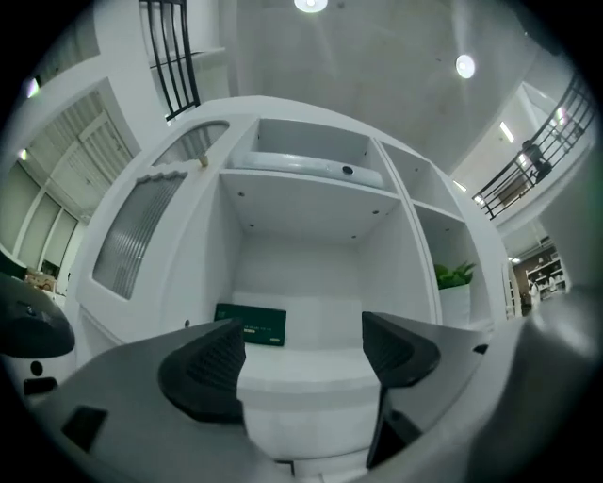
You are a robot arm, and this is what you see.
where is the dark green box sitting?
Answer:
it's inside the white cabinet, in the large open compartment in the middle.
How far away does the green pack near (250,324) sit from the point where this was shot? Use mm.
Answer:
257 mm or so.
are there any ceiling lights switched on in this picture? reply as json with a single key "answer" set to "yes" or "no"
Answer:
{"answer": "yes"}
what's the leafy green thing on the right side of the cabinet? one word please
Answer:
plant
